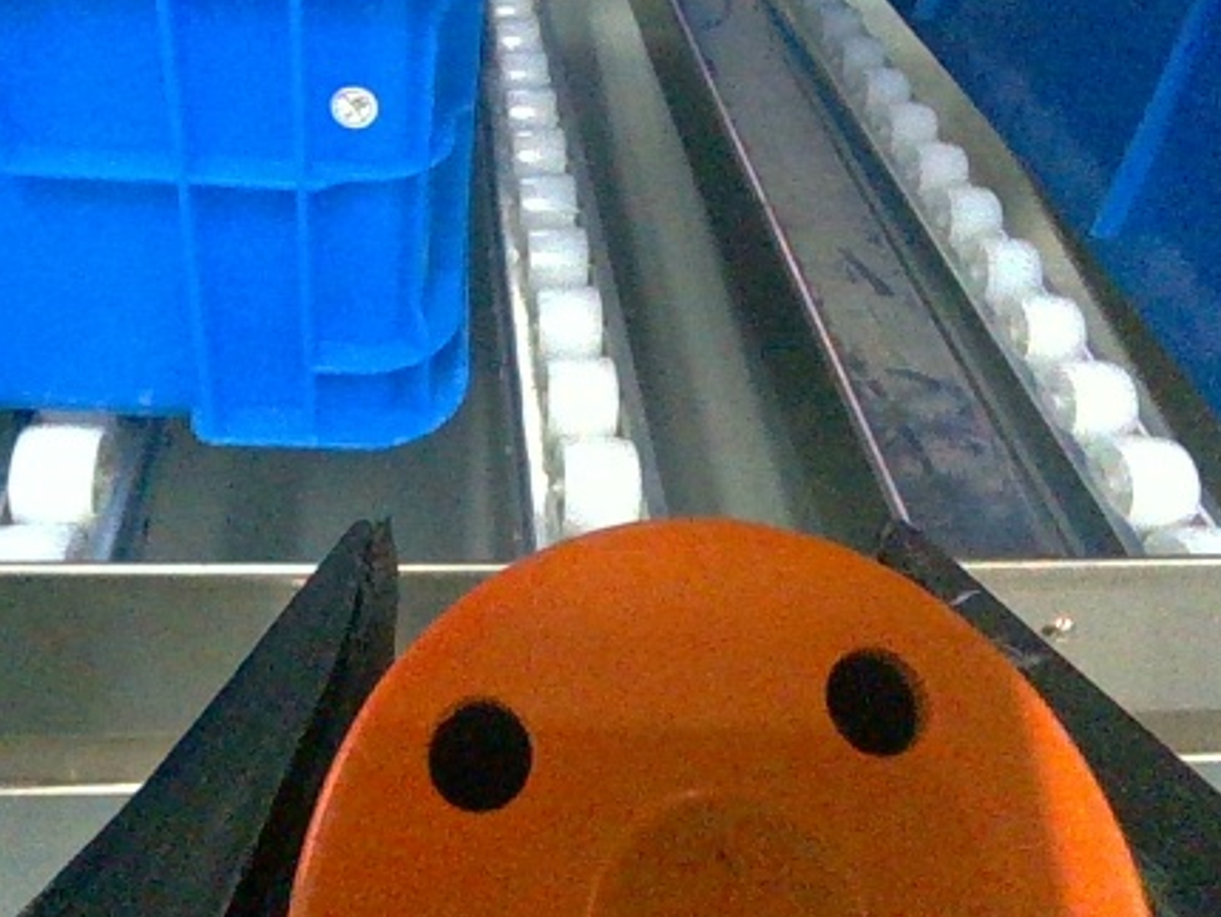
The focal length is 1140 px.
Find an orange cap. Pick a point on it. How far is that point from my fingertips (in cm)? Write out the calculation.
Where the fingertips would meet: pixel (616, 573), depth ≈ 10.1 cm
Orange cap: pixel (708, 742), depth ≈ 6.4 cm
Ahead = object depth − fingertip depth = 6.4 − 10.1 = -3.7 cm
Right of the fingertips ≈ 0.2 cm
Down from the fingertips ≈ 0.1 cm
Straight-line distance = √(ahead² + right² + down²) = √((-3.7)² + 0.2² + 0.1²) = 3.7 cm
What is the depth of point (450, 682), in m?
0.067
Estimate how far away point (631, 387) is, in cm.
36.1
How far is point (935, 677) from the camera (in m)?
0.068
